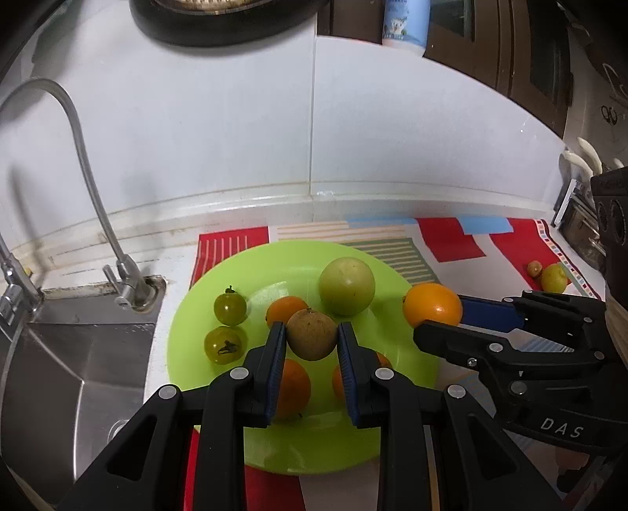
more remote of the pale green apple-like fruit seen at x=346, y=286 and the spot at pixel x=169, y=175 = the spot at pixel x=169, y=175
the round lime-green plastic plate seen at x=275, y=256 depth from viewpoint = 25 cm
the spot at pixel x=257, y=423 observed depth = 7 cm
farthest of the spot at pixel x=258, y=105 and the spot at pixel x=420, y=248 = the spot at pixel x=420, y=248
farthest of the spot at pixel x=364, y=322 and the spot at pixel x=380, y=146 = the spot at pixel x=380, y=146
